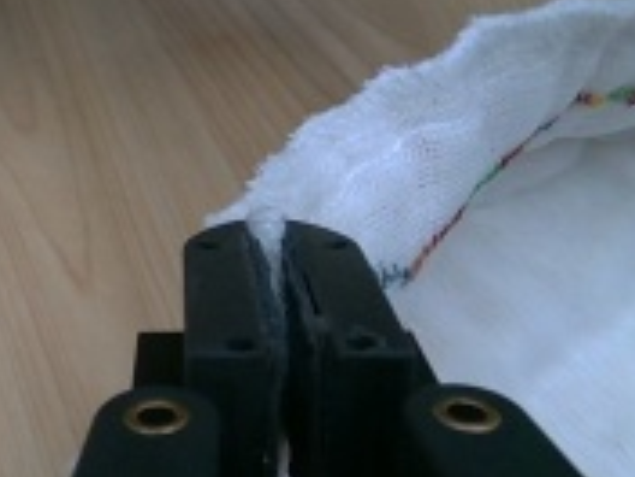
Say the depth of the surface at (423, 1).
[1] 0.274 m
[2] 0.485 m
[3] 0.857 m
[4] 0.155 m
[1] 0.274 m
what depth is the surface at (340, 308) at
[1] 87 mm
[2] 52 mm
[1] 87 mm
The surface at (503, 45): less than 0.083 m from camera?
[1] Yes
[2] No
[2] No
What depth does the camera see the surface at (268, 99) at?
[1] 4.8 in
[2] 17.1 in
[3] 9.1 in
[3] 9.1 in
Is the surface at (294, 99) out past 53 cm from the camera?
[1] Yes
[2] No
[2] No
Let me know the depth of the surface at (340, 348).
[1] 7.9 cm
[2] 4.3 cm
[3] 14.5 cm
[1] 7.9 cm
